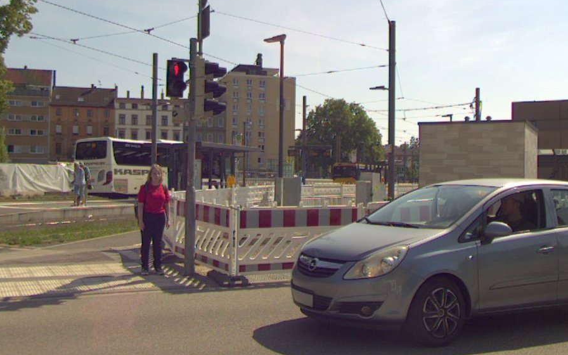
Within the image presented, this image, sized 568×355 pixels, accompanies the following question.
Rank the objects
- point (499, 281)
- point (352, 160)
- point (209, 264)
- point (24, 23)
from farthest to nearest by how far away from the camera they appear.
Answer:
point (352, 160)
point (24, 23)
point (209, 264)
point (499, 281)

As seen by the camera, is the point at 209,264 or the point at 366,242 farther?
the point at 209,264

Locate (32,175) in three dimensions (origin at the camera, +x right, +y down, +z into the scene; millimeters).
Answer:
(-14514, -83, 34873)

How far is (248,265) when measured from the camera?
9159 millimetres

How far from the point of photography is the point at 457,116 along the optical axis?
56.6 ft

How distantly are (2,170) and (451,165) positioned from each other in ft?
83.2

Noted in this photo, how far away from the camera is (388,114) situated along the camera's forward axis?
78.7 feet

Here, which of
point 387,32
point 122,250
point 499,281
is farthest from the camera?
point 387,32

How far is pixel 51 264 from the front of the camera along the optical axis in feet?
31.0

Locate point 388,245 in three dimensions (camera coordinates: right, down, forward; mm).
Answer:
(929, 585, 5747)

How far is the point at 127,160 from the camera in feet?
106

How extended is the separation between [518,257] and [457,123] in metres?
11.7

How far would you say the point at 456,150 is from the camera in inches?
682

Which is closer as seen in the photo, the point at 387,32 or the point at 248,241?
the point at 248,241

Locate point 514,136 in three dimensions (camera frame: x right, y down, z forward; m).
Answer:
(5.94, -1.02, 16.70)

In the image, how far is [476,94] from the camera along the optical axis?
136 ft

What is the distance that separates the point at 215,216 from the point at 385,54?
641 inches

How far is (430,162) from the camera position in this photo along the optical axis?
17638mm

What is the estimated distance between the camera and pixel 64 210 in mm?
21416

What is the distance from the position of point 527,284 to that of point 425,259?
3.92ft

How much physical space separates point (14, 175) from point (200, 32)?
27893mm

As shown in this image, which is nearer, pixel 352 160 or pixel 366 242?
pixel 366 242

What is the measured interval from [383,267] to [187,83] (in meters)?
4.87
